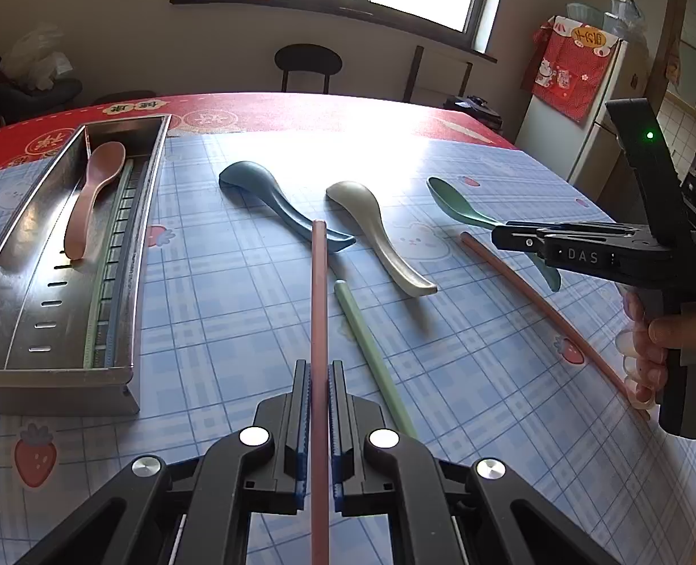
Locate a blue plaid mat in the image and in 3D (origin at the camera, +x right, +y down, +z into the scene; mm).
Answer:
[229,300], at (-64, 10, 183)

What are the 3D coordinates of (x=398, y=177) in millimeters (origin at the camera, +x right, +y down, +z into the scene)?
(54, -110, 355)

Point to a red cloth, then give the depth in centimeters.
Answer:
(263, 110), 44.7 centimeters

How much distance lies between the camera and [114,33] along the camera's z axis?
2.383 feet

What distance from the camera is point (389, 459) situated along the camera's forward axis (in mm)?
74

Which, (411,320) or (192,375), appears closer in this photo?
(192,375)

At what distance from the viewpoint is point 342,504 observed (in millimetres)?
67

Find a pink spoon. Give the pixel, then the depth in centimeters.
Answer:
(93, 192), 19.7 centimeters

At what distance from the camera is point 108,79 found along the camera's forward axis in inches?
32.41

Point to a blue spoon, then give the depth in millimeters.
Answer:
(275, 203), 251 millimeters

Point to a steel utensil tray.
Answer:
(8, 266)

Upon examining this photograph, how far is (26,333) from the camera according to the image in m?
0.127

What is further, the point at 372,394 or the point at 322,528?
the point at 372,394

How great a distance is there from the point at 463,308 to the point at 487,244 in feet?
0.329

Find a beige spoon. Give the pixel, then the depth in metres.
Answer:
(377, 232), 0.250 metres

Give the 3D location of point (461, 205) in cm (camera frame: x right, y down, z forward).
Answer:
(9.9, -6.6, 28.8)

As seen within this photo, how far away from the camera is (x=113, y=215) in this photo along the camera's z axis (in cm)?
20.7

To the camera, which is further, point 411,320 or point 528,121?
point 528,121

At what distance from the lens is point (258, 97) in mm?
491

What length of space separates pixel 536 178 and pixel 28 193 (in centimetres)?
63.7

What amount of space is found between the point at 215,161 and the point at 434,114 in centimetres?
51.1

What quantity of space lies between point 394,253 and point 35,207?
0.250 m

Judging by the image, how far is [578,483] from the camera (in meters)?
0.139
